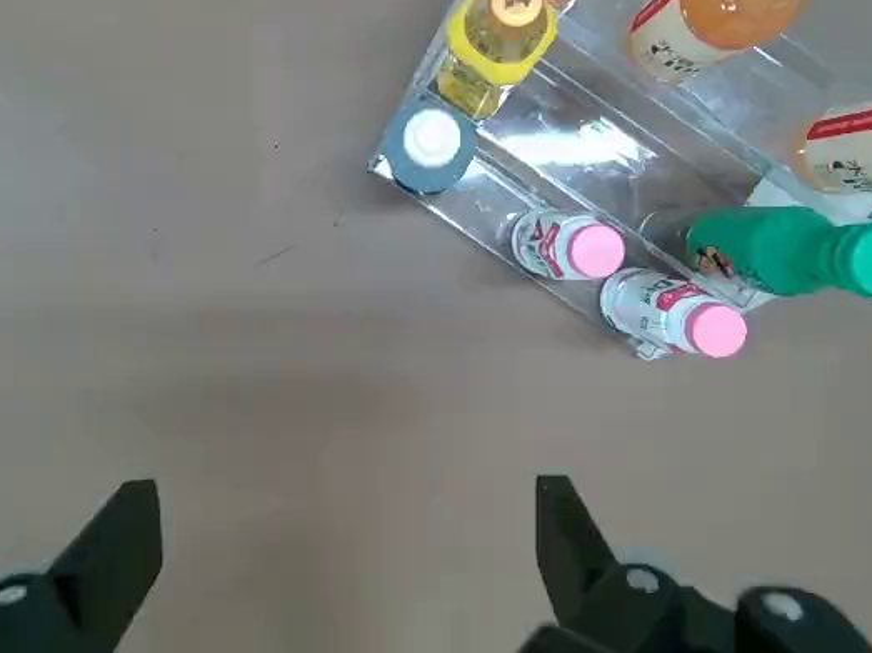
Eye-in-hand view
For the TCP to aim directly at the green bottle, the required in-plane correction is 28 centimeters right and 2 centimeters up.
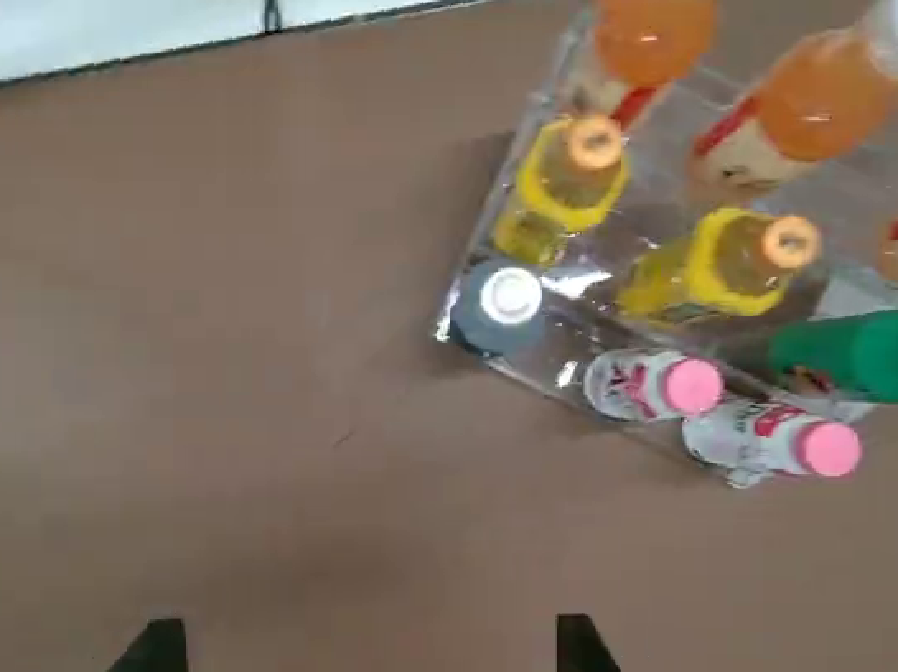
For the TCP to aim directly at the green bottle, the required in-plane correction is 32 centimeters right and 5 centimeters up.
